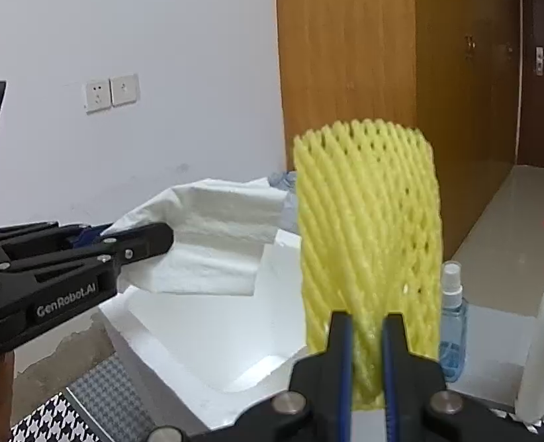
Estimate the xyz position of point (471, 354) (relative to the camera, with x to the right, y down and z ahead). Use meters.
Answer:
(0.211, 0.148, 0.386)

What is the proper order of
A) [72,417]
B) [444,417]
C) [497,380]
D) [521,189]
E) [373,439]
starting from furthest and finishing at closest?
[521,189] > [72,417] > [497,380] > [373,439] > [444,417]

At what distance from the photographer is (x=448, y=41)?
55.52 inches

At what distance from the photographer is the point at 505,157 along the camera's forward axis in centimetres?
279.2

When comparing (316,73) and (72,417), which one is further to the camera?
(316,73)

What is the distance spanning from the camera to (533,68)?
9.226ft

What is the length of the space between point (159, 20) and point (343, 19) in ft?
2.12

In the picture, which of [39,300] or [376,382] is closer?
[376,382]

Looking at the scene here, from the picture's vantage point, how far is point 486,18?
6.020 ft

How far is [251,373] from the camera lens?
1.292 ft

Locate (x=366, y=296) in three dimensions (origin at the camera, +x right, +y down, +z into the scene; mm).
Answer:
(28, 23, 120)

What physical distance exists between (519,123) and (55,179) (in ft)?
11.68

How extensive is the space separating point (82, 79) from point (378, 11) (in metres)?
0.97

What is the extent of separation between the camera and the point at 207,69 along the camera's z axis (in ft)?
4.33

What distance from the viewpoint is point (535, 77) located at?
9.296ft

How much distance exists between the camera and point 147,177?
1242mm

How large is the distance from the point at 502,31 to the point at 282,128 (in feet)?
5.90

